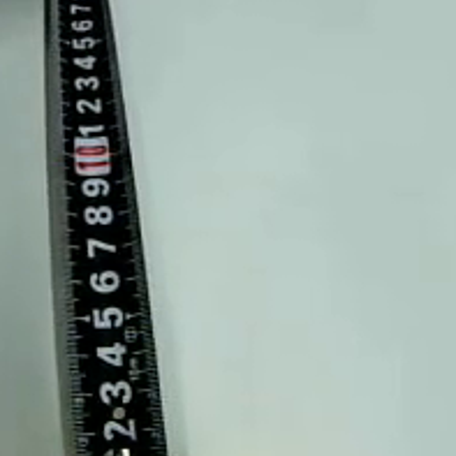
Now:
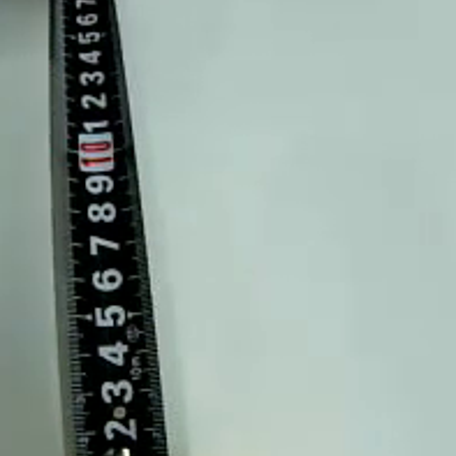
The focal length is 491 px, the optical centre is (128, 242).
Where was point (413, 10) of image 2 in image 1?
[394, 0]
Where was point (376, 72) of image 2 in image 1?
[357, 58]
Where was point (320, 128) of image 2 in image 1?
[303, 109]
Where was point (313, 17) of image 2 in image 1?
[296, 7]
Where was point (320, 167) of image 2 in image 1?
[303, 145]
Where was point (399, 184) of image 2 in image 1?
[380, 161]
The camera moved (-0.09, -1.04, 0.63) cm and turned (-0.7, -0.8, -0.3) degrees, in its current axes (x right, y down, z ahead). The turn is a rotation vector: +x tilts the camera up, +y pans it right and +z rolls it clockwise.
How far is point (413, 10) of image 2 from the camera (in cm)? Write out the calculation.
In image 1: (394, 0)
Lens distortion: too large to triangulate
Estimated depth ≈ 18.0 cm
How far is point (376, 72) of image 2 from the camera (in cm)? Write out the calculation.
In image 1: (357, 58)
Lens distortion: too large to triangulate
Estimated depth ≈ 16.7 cm
